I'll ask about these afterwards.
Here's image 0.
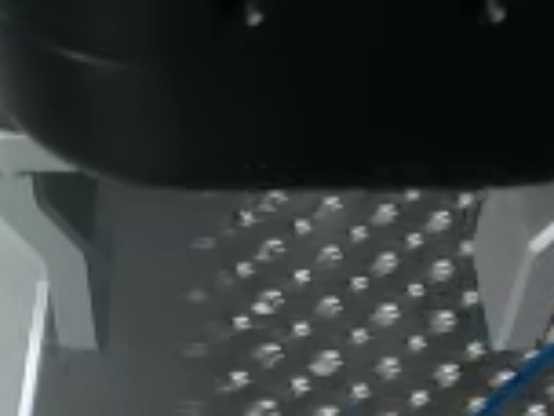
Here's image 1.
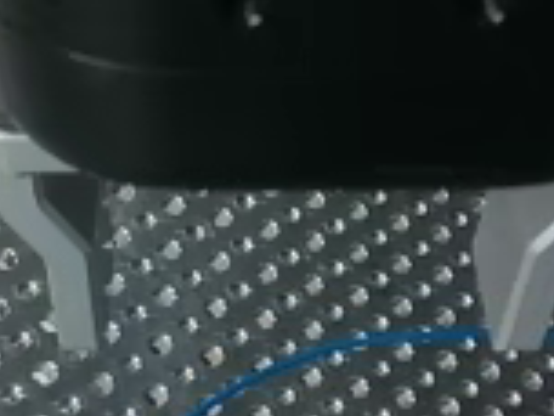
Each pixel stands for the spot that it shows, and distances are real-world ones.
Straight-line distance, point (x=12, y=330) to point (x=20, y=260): 28 millimetres.
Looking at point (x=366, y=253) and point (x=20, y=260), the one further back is point (x=366, y=253).
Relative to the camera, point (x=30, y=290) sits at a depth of 386 millimetres.
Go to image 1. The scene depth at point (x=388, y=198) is 476 millimetres.
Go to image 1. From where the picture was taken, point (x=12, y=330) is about 373 millimetres away.
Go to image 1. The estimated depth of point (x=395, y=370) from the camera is 431 millimetres.
